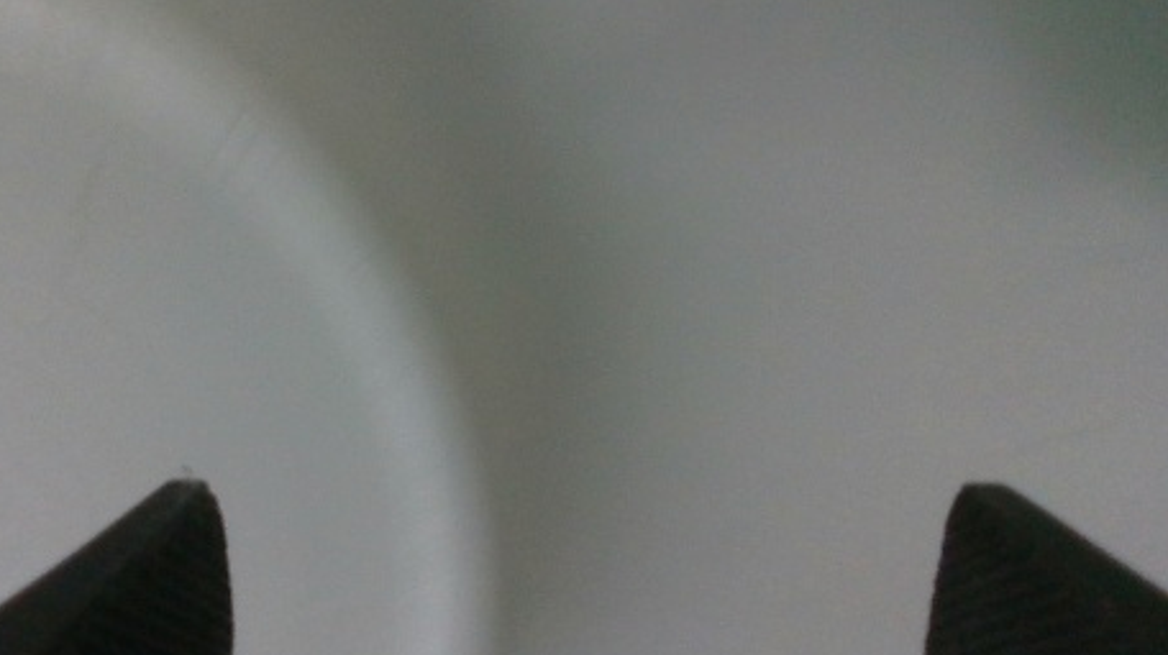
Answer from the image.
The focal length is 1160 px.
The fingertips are six centimetres off the work surface.
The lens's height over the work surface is sixteen centimetres.
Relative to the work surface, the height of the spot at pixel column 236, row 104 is zero centimetres.
